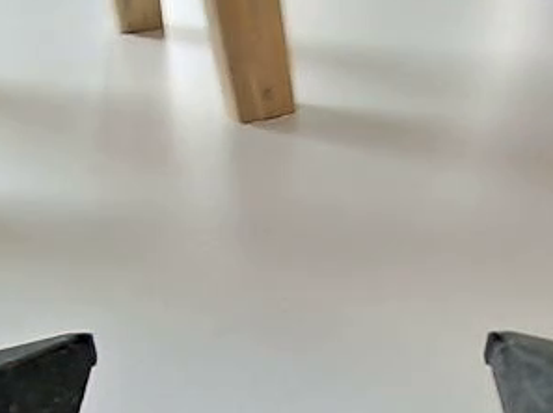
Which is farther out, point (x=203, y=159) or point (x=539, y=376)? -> Point (x=203, y=159).
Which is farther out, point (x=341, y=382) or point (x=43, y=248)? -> Point (x=43, y=248).
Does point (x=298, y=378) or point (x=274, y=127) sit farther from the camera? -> Point (x=274, y=127).
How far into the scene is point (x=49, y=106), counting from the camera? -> 301 mm.
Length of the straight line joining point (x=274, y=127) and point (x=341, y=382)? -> 161 mm.
